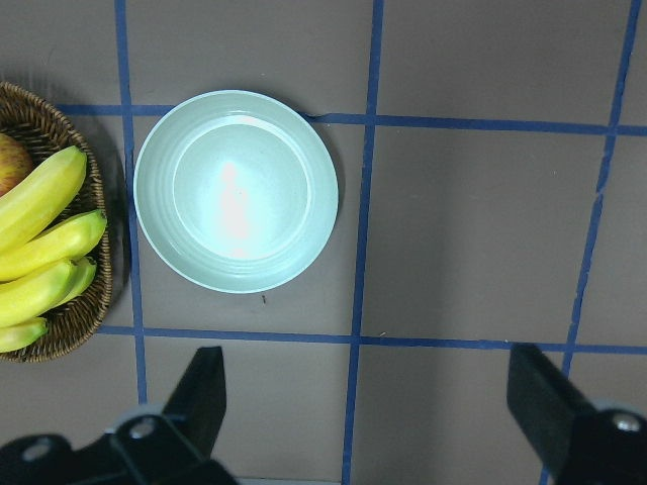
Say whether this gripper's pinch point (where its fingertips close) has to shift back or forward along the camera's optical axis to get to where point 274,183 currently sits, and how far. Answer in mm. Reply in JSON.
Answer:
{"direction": "forward", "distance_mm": 311}

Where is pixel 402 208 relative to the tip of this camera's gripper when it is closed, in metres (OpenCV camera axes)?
(0.061, -0.072, 0.323)

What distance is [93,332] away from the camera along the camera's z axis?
0.475m

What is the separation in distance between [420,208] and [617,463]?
1.333ft

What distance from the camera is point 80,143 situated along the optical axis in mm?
430

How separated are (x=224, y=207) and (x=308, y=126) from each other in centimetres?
11.9

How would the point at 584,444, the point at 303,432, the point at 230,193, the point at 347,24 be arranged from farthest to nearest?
the point at 303,432
the point at 230,193
the point at 347,24
the point at 584,444

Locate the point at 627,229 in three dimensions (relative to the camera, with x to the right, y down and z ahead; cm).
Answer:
(30.6, -1.2, 48.8)

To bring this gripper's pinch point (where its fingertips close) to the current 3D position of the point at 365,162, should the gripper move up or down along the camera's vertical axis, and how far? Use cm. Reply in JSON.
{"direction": "up", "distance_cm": 11.7}

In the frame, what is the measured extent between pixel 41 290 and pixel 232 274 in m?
0.169

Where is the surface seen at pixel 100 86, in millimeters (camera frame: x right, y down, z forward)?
(-222, -149, 453)

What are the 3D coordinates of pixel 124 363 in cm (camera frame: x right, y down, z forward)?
(-23.0, 13.6, 52.7)

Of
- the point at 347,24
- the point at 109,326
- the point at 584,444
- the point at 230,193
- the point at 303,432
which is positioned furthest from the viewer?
the point at 303,432

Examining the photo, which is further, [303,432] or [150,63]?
[303,432]

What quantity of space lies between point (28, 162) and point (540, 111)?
1.597ft

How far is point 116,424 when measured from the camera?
547 mm

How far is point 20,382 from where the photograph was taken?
1.748 ft

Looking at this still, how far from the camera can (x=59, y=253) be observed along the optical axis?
426 millimetres

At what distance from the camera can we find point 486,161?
470 mm

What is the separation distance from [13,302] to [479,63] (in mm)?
479

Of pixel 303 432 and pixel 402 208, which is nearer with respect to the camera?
pixel 402 208

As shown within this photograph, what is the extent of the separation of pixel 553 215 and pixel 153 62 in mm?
423

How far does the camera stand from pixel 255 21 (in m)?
0.439

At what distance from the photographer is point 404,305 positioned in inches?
20.03

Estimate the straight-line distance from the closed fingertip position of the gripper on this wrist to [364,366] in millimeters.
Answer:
382

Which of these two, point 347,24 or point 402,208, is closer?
point 347,24

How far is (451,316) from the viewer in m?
0.512
